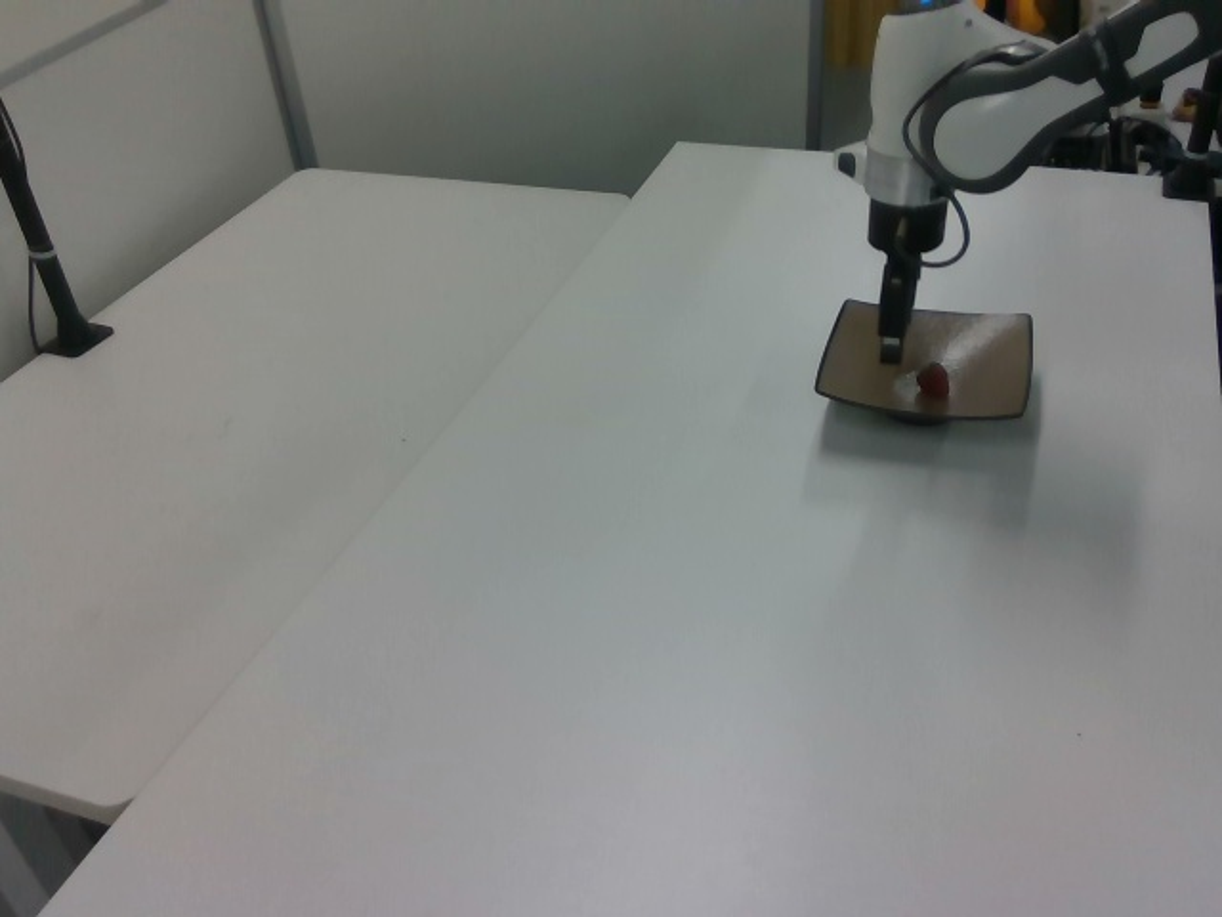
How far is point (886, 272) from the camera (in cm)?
118.1
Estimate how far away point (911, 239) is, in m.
1.14
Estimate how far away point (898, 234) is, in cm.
113.6
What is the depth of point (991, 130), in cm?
94.5
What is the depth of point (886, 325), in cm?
116.5
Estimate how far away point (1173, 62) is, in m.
0.88
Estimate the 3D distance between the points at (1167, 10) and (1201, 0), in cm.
2.3
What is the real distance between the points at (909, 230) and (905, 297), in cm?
6.4
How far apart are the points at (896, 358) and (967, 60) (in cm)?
29.9
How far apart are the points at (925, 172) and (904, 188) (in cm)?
2.3
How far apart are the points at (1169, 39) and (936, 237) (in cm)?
30.6
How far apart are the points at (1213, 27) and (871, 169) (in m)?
0.33
